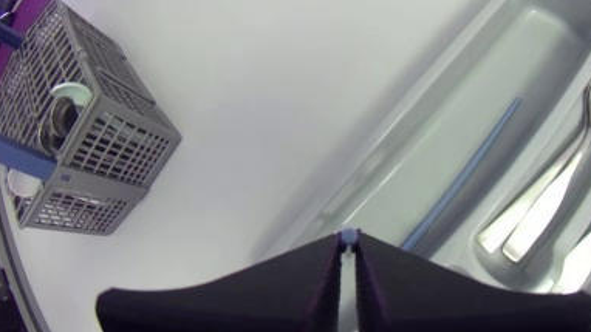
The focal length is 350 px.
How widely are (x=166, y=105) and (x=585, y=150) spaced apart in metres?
0.39

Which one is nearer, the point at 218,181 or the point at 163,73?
the point at 218,181

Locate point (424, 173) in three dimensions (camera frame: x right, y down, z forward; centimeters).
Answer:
(9.6, 0.6, 25.1)

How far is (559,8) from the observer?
0.716 ft

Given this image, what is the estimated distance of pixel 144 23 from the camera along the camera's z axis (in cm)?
40.2

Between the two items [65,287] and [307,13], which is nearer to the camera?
[307,13]

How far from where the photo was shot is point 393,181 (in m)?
0.26

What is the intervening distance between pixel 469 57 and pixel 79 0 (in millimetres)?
630

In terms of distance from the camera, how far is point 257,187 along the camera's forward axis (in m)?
0.30

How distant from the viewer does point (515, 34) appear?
244 mm

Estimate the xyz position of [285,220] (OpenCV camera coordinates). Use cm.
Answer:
(-0.9, 4.4, 28.3)

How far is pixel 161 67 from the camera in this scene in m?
0.37

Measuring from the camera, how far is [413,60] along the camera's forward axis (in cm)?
27.3

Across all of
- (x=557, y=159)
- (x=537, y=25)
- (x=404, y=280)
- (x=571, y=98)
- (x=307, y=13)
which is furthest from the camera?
(x=307, y=13)

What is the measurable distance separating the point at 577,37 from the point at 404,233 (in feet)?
0.76

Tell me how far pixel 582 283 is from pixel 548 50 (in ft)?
0.65

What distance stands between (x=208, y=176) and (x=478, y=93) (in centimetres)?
24.4

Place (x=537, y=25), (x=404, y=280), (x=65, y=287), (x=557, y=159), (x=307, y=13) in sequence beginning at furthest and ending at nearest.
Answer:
(x=65, y=287) → (x=307, y=13) → (x=537, y=25) → (x=557, y=159) → (x=404, y=280)

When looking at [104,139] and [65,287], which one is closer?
[104,139]

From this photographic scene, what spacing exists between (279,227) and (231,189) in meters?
0.06

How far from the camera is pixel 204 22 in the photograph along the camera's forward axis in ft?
1.19

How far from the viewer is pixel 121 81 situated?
29.8 cm

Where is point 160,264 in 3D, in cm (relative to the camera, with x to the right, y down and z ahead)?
(-13.4, 9.6, 31.6)
